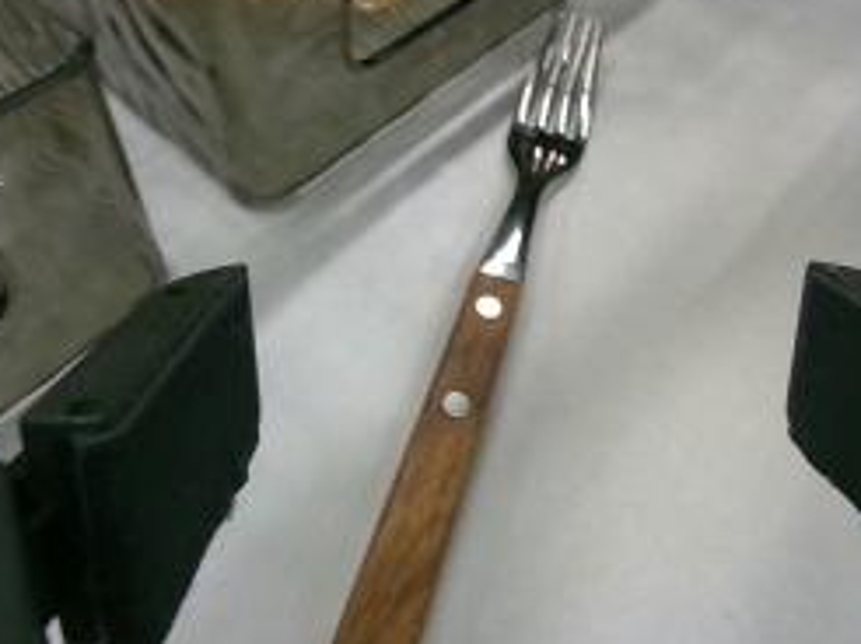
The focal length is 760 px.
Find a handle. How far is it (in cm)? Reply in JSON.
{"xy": [379, 631], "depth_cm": 14.6}
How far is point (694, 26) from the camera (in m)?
0.281
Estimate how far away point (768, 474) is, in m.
0.183
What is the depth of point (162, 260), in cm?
19.1
